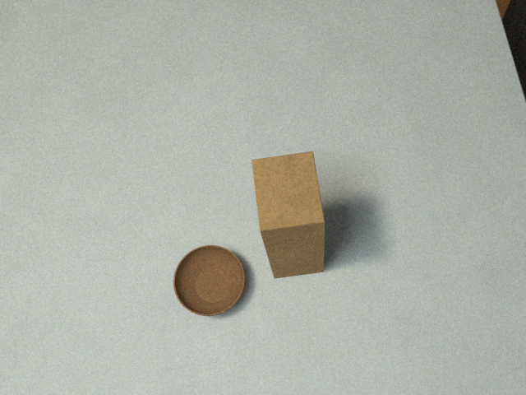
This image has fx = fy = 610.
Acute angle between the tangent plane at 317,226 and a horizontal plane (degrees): 89
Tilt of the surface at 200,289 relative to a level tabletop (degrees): 0
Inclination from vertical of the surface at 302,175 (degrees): 90
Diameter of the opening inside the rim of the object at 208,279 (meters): 0.083
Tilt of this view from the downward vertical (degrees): 22
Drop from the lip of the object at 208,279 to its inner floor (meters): 0.028
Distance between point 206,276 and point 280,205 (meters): 0.219
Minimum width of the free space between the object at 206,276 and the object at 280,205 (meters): 0.034
